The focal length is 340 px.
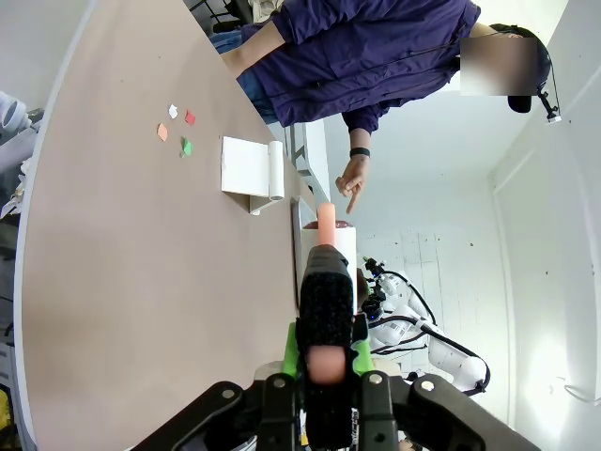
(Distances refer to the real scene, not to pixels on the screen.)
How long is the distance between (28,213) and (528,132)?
143.59 inches

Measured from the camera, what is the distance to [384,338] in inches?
51.89

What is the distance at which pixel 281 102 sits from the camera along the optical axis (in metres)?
0.90

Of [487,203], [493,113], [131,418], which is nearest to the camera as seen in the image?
[131,418]

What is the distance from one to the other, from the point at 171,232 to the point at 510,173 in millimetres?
3836

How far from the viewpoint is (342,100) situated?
35.41 inches

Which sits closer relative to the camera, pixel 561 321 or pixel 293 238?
pixel 293 238

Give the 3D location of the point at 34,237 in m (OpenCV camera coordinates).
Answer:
(-0.203, 0.005, 0.205)

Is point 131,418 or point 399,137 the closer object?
point 131,418

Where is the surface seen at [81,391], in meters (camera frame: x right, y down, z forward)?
(-0.185, 0.136, 0.223)

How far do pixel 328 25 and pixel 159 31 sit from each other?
48.5cm

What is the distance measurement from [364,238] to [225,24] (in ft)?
9.45

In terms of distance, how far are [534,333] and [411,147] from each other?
2.36 m

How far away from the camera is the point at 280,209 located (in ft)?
2.93

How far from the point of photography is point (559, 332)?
2.28 metres

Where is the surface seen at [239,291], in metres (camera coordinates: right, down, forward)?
(-0.105, 0.107, 0.583)

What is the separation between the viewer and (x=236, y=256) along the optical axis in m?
0.59

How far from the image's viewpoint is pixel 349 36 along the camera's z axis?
765 mm

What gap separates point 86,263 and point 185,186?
0.21m

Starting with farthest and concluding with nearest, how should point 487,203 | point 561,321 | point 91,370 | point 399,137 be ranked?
1. point 487,203
2. point 399,137
3. point 561,321
4. point 91,370

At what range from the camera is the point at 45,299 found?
0.21 meters

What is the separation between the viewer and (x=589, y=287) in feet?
6.18

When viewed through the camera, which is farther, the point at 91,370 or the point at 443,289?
the point at 443,289
